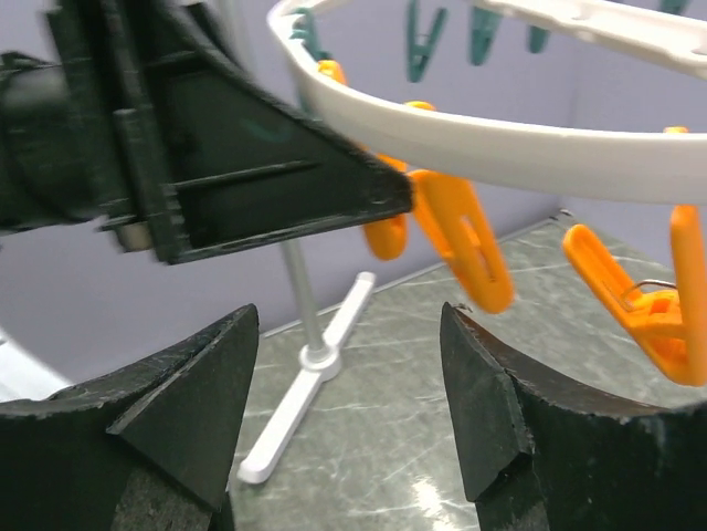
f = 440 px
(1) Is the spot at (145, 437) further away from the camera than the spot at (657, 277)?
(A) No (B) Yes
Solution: (A)
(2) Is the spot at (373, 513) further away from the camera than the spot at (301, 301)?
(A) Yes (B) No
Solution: (B)
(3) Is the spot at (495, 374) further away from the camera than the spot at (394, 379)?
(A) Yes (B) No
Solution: (B)
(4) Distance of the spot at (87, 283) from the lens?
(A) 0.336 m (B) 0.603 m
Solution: (B)
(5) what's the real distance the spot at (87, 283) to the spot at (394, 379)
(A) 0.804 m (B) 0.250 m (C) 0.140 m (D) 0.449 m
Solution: (D)
